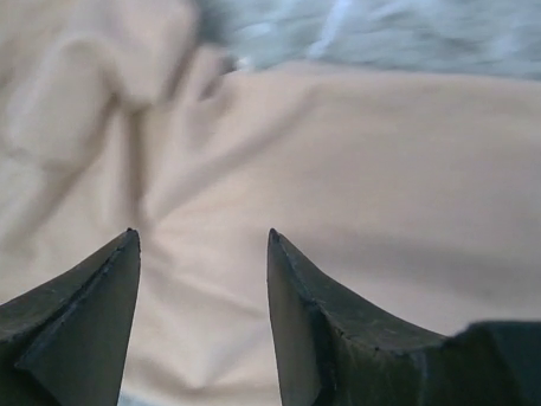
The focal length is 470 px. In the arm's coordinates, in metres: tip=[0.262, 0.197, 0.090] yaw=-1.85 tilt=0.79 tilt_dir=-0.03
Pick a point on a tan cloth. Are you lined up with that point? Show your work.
Tan cloth: pixel (31, 105)
Where the gripper would land if lowered straight down: (249, 205)
Error right in the image ~ -0.111 m
Error up in the image ~ 0.049 m
Image right, in the arm's axes = (cos(yaw), sin(yaw)) = (cos(-1.85), sin(-1.85)) = (-0.276, -0.961)
Image up, in the arm's axes = (-sin(yaw), cos(yaw)) = (0.961, -0.276)
Move = error right * image right + error up * image up = -0.111 * (-0.276, -0.961) + 0.049 * (0.961, -0.276) = (0.078, 0.093) m
Target = tip + move = (0.262, 0.197) + (0.078, 0.093) = (0.340, 0.290) m
Distance to move = sqrt(0.078**2 + 0.093**2) = 0.121 m
Lined up (within 0.02 m)? 0.121 >= 0.02, so no
